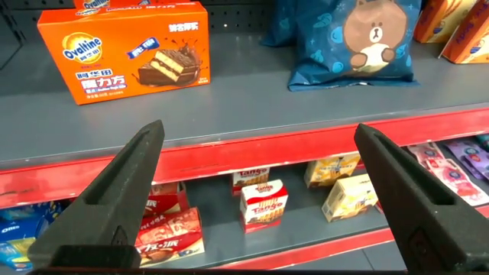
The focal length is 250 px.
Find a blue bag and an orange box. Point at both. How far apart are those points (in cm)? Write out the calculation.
Blue bag: pixel (355, 38), depth ≈ 33.1 cm
Orange box: pixel (125, 50), depth ≈ 30.1 cm
Gap across the image ≈ 29.2 cm
Depth gap = 33.1 - 30.1 = 3.0 cm
Straight-line distance = sqrt(gap across the image^2 + depth gap^2) = sqrt(29.2^2 + 3.0^2) = 29.4 cm
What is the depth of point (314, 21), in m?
0.344
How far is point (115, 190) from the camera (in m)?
0.080
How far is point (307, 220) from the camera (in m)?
0.681
